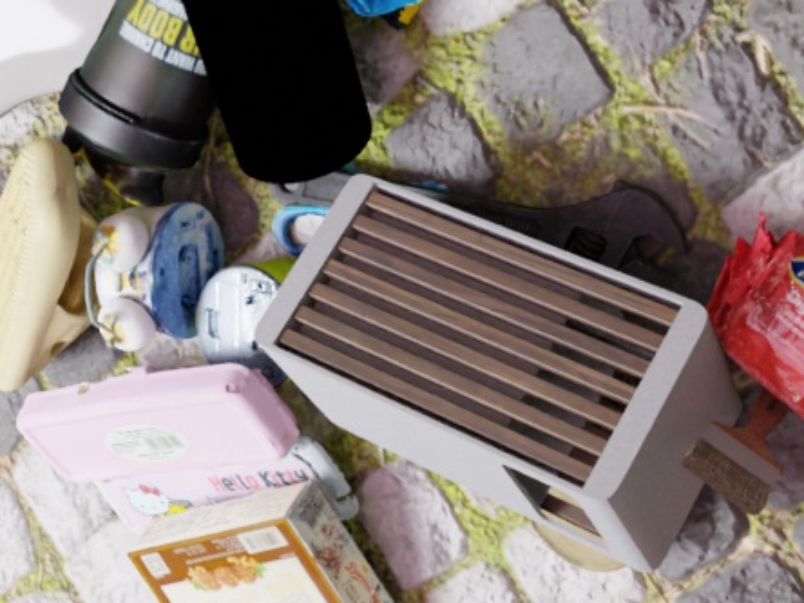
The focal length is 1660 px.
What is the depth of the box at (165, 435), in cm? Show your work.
Edge pixels: (17, 418), (357, 513)
Physical size ≈ 23.2 cm
Size in the image = √((357 - 17)² + (513 - 418)²) = 353 px
Depth = focal length × physical size / size in the image = 1660 × 23.2 / 353 = 109.1 cm
